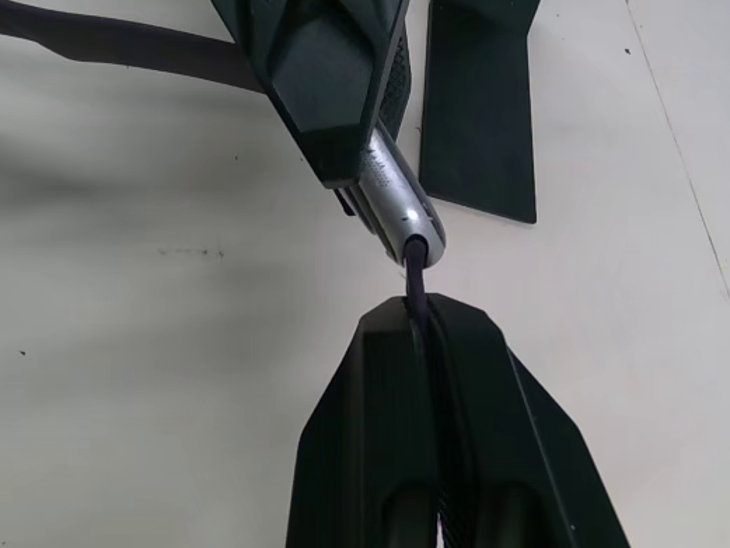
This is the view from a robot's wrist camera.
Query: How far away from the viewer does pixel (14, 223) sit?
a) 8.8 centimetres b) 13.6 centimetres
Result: b
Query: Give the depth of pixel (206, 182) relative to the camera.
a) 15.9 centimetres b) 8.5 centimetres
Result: a
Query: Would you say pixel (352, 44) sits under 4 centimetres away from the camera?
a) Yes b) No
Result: b
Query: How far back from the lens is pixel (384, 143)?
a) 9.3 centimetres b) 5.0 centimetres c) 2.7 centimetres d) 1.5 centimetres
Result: a
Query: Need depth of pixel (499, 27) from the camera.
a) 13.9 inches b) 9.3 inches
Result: b
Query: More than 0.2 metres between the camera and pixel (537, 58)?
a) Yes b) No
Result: a
